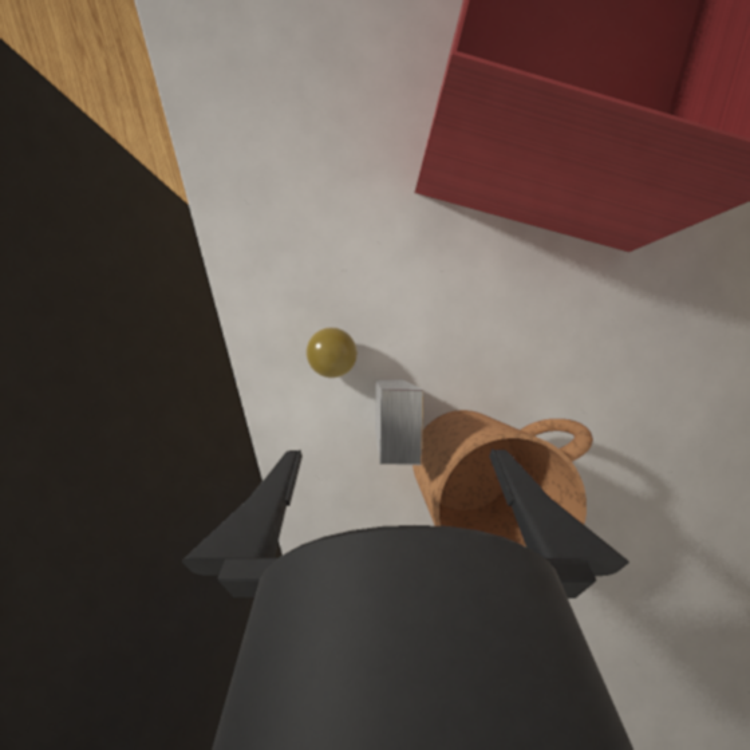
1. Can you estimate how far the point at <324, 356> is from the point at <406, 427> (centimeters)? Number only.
8
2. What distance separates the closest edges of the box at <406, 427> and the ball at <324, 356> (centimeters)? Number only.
2
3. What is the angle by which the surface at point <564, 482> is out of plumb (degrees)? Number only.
0
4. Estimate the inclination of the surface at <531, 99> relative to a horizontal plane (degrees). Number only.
90
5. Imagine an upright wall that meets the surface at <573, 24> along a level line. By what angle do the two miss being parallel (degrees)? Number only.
90
